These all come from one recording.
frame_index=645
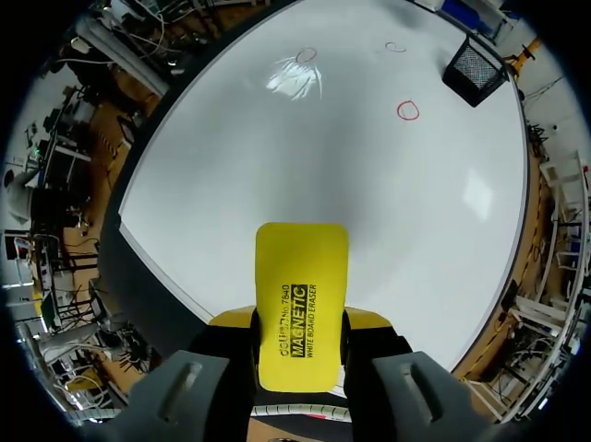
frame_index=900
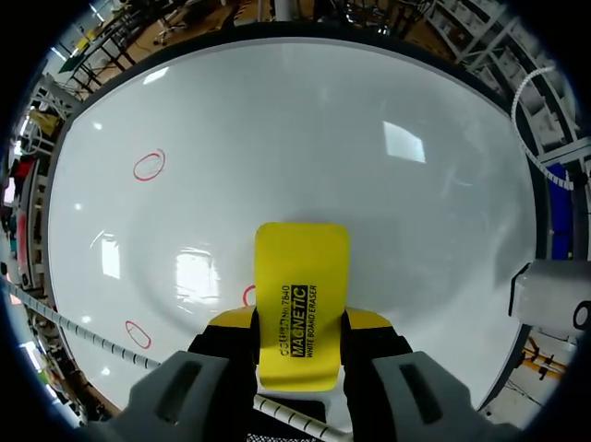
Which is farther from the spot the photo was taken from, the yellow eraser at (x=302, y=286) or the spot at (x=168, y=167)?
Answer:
the spot at (x=168, y=167)
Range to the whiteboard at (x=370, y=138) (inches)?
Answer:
about 5.1 inches
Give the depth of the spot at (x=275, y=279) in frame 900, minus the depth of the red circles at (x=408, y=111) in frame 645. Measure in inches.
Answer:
-3.7 inches
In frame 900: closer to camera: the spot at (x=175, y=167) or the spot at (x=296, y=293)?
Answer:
the spot at (x=296, y=293)
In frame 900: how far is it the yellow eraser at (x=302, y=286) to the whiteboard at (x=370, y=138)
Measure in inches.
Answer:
about 4.5 inches
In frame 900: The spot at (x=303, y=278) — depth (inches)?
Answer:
about 3.6 inches
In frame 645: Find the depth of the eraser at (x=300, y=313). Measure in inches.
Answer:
about 3.5 inches
